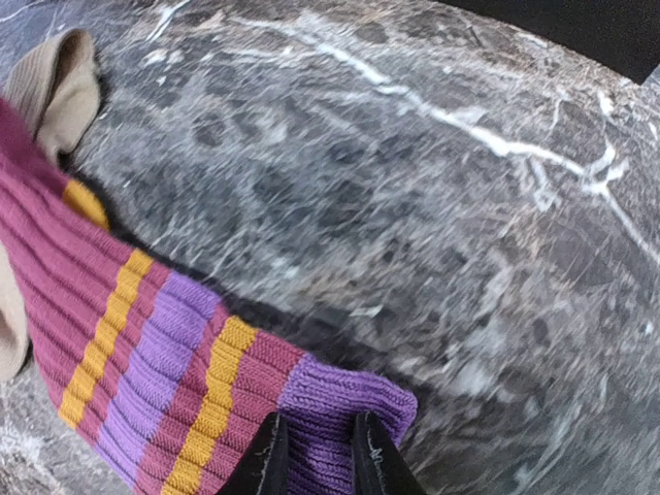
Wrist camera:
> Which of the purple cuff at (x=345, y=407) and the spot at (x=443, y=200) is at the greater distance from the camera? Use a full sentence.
Comparing the spot at (x=443, y=200) and the purple cuff at (x=345, y=407), the more distant object is the spot at (x=443, y=200).
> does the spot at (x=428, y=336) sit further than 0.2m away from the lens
nope
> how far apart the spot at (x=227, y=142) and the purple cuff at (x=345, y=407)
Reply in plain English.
Straight-line distance, the spot at (x=227, y=142) to the purple cuff at (x=345, y=407): 0.103m.
